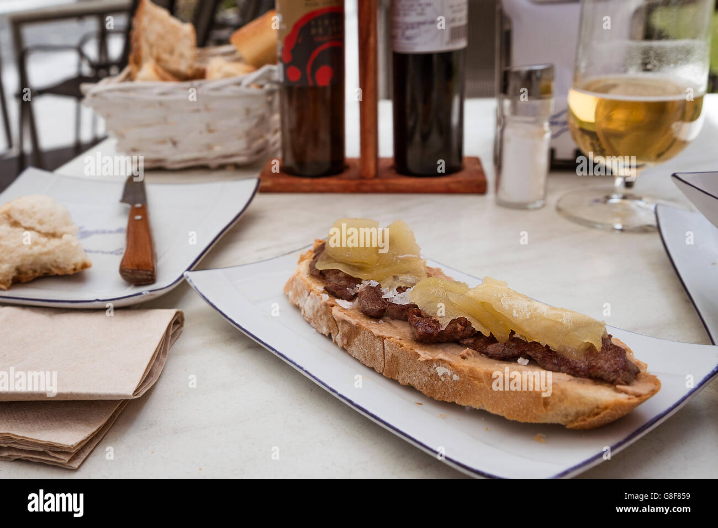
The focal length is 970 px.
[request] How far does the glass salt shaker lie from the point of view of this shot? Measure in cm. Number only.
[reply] 72.3
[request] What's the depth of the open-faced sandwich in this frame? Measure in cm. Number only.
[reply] 48.1
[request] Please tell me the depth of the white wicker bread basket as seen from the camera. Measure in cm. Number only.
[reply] 81.2
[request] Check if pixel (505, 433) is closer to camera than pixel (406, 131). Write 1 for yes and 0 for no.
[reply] 1
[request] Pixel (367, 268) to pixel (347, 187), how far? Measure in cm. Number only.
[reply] 28.5
